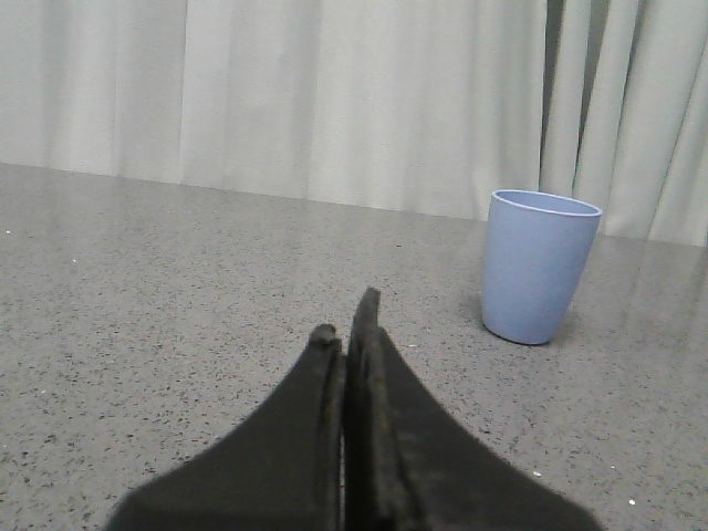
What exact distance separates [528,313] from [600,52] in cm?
51.3

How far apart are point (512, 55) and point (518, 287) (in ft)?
1.485

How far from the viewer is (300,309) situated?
420 mm

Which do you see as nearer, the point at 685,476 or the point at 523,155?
the point at 685,476

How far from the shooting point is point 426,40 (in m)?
0.730

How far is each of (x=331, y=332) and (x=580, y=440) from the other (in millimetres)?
237

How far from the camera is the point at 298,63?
0.734 metres

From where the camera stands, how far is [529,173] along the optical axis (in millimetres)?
777

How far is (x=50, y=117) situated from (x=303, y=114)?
13.55 inches

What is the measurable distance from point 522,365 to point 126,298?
28.8 centimetres

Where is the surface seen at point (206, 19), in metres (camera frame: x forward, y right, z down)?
(0.711, -0.194, -0.288)

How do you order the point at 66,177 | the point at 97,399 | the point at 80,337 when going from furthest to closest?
the point at 66,177 → the point at 80,337 → the point at 97,399

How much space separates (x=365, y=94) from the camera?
0.750m

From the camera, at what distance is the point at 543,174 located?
0.791m

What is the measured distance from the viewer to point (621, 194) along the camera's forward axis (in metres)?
0.807

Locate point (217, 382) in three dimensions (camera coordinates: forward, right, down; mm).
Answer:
(308, -78, 80)

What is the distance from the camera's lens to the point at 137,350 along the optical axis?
33.1cm

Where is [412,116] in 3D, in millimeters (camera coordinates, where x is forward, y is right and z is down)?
(761, 80, -174)

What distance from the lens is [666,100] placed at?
0.765 meters

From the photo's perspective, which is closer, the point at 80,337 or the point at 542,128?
the point at 80,337

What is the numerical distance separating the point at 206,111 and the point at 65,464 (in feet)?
1.922

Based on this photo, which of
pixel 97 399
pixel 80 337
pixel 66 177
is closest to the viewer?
pixel 97 399
